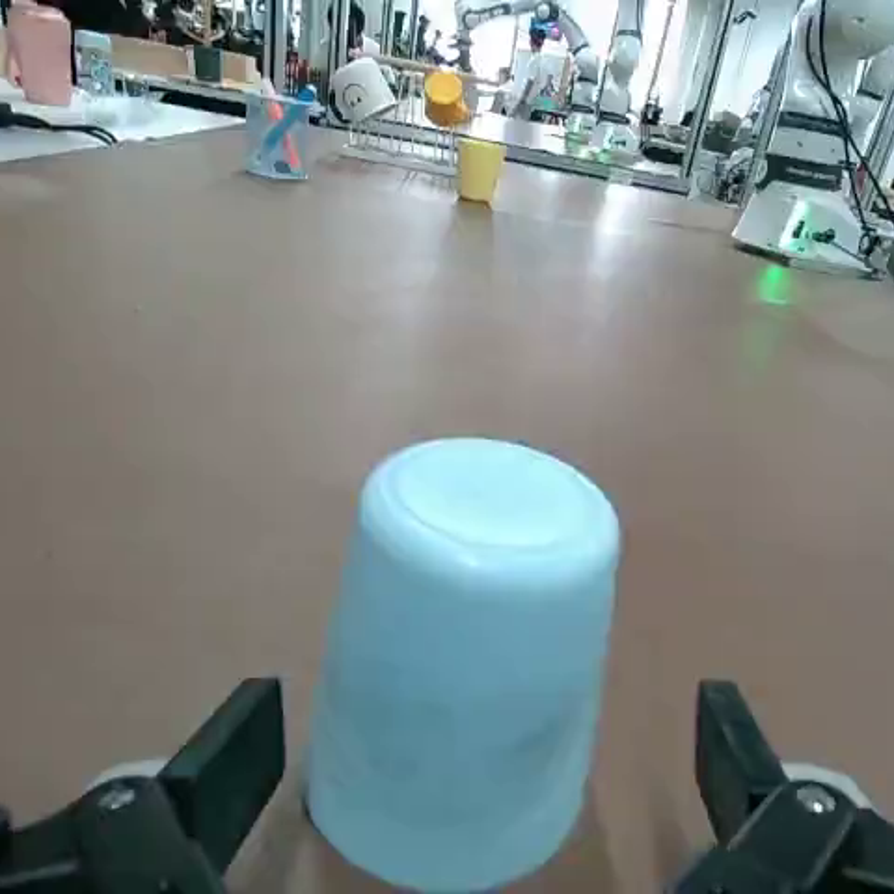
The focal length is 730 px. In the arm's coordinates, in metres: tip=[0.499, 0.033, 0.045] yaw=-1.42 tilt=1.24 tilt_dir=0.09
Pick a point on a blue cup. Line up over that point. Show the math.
Blue cup: pixel (464, 660)
Going straight down, the gripper lands at: (494, 691)
Gap right in the image ≈ -0.007 m
Gap up in the image ≈ -0.008 m, ignoring height (the point only appears above the landing spot because of the viewpoint)
Image right, in the arm's axes = (cos(yaw), sin(yaw)) = (cos(-1.42), sin(-1.42)) = (0.150, -0.989)
Image up, in the arm's axes = (-sin(yaw), cos(yaw)) = (0.989, 0.150)
Move = gap right × image right + gap up × image up = -0.007 × (0.150, -0.989) + (-0.008) × (0.989, 0.150) = (-0.009, 0.006) m
New position = tip + move = (0.499, 0.033) + (-0.009, 0.006) = (0.490, 0.039) m
Distance to move = √((-0.009)² + 0.006²) = 0.011 m
Lined up before the move (within 0.02 m)? 0.011 < 0.02, so yes
